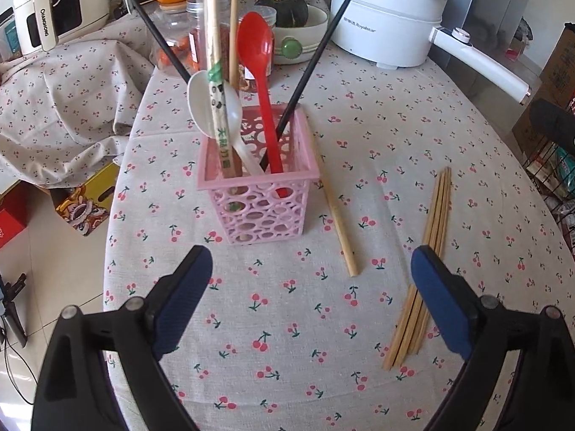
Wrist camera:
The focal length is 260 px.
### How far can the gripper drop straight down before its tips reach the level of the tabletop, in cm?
10.0

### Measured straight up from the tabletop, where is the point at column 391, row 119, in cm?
0.0

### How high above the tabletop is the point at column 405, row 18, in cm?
11.5

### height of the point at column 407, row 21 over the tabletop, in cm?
11.1

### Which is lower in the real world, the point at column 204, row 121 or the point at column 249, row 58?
point at column 204, row 121

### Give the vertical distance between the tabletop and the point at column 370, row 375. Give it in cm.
0.0

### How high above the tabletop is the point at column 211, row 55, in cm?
14.9

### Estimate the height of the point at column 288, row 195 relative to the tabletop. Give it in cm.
7.2

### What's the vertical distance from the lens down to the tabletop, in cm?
22.5

